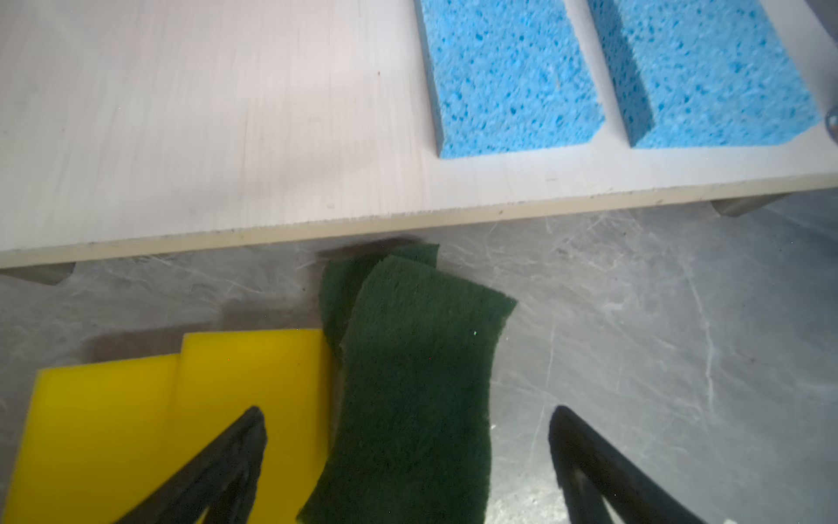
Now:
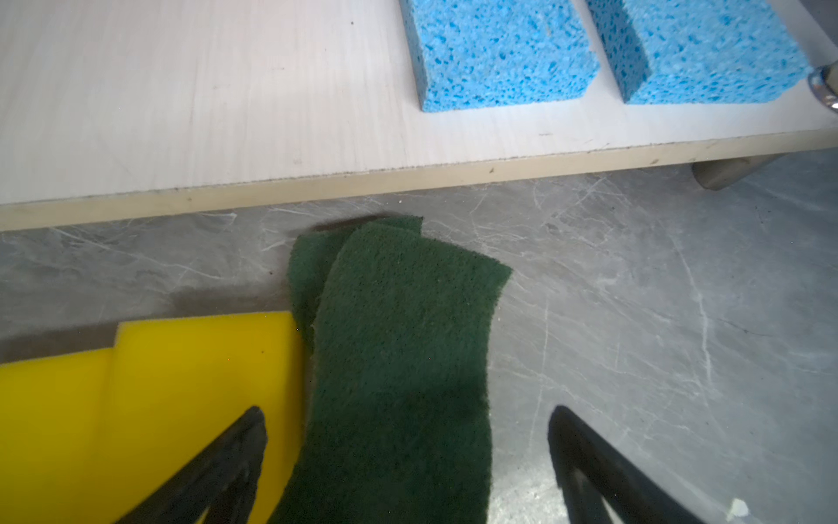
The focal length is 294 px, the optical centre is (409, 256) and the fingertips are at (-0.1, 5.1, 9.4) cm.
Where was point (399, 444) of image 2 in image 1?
[412, 451]
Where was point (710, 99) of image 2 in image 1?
[718, 143]
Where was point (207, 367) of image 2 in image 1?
[254, 374]
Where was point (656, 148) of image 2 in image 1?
[659, 192]
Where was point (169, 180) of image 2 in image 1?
[226, 221]
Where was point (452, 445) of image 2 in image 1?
[456, 455]
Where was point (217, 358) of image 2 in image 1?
[261, 367]
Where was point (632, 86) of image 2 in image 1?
[638, 133]
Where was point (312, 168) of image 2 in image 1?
[342, 212]
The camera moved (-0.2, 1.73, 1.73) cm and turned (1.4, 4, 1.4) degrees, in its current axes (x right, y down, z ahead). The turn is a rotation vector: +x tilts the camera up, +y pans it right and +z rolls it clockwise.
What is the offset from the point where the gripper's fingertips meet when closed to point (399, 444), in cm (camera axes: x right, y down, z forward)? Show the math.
In image 1: (412, 451)
Lens distortion: small, but non-square pixels can throw off triangulation
Depth by eye ≈ 9.9 cm
Right of the camera ≈ -0.3 cm
Down from the camera ≈ 5.9 cm
Offset = (right, down, depth) − fingertips = (-0.3, 5.9, 9.9) − (-0.1, 5.1, 9.4) = (-0.2, 0.8, 0.5) cm
Between the fingers? yes
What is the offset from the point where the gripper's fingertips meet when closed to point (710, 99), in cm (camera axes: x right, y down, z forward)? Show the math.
In image 1: (718, 143)
Lens distortion: small
With the camera's turn undone = (718, 143) rotated by (-1.4, -4, -1.4) degrees = (673, 152)
Shift in y = 152 − 99 = 53 px
Pixels from centre = 152 − 256 = -104 px
Depth = (focal length × move down − pixels from centre × move ahead) ÷ shift = (294 × 1.73 − (-104) × 1.73) ÷ 53 = (508.62 − (-179.92)) ÷ 53 = 688.54 ÷ 53 = 13.0 cm
Right of the camera ≈ 13.4 cm
Down from the camera ≈ -6.5 cm
Offset = (right, down, depth) − fingertips = (13.4, -6.5, 13.0) − (-0.1, 5.1, 9.4) = (13.5, -11.6, 3.6) cm
Between the fingers? no
